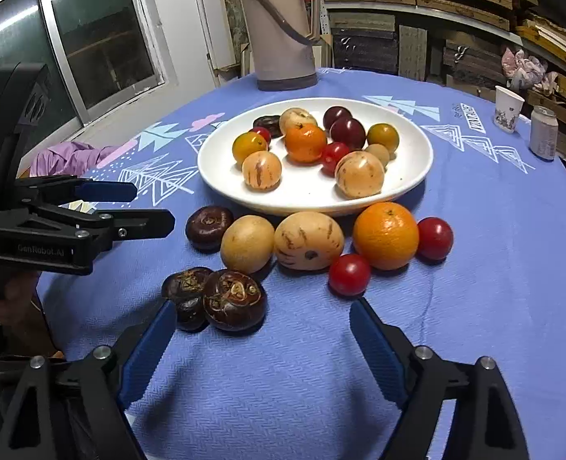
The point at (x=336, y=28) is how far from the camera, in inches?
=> 43.2
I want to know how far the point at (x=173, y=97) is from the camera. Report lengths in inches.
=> 49.6
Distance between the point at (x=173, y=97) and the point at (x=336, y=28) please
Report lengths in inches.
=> 41.9
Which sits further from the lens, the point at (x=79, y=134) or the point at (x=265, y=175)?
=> point at (x=79, y=134)
